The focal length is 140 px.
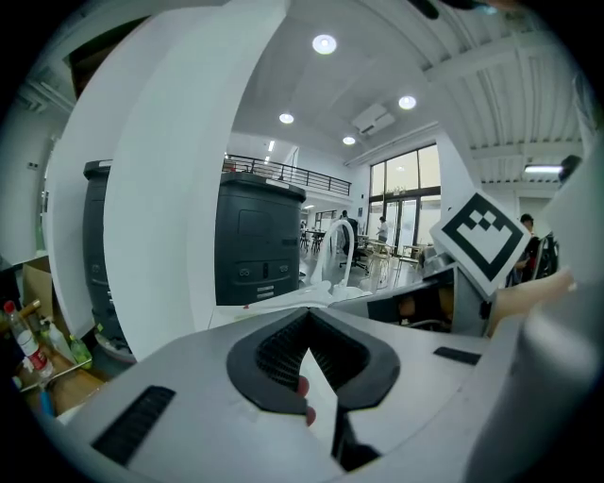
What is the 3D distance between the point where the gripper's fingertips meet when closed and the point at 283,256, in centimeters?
70.6

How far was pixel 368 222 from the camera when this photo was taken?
6033 mm

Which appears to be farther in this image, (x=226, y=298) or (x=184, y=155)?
(x=226, y=298)

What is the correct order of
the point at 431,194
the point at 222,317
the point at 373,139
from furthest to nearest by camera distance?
the point at 373,139, the point at 431,194, the point at 222,317

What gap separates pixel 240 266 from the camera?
65.2 centimetres

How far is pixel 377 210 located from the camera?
5.694 m

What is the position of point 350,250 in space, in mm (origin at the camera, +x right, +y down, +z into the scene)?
(168, 40, 505)

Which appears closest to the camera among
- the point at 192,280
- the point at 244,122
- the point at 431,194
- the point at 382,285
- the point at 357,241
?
the point at 192,280

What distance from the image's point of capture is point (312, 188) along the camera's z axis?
5950mm

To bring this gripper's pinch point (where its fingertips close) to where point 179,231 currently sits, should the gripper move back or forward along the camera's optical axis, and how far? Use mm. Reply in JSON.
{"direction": "forward", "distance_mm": 88}

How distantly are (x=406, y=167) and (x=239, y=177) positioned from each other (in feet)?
20.902

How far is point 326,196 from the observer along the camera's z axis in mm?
6245

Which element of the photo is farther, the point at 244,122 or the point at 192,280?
the point at 244,122

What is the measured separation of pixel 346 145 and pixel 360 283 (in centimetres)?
599.0

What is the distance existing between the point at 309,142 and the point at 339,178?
213.7 cm

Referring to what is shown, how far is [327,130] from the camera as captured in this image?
4796 millimetres

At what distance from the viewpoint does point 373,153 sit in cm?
516.6

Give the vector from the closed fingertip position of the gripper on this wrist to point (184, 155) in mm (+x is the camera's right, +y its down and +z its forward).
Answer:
(-217, -201, 71)

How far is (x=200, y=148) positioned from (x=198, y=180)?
6.2cm

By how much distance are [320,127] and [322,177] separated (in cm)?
210.3

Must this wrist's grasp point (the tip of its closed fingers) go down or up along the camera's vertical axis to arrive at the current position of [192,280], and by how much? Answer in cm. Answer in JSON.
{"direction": "down", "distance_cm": 3.0}

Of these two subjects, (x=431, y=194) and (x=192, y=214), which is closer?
(x=192, y=214)

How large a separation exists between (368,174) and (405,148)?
207.5 centimetres

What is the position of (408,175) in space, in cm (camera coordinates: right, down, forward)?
(395.8, -244.4, 446.8)

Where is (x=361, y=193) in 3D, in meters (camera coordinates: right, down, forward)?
(2.673, -2.143, 6.209)

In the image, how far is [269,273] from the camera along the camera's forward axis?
2.468 feet

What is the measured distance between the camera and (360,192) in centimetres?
623.0
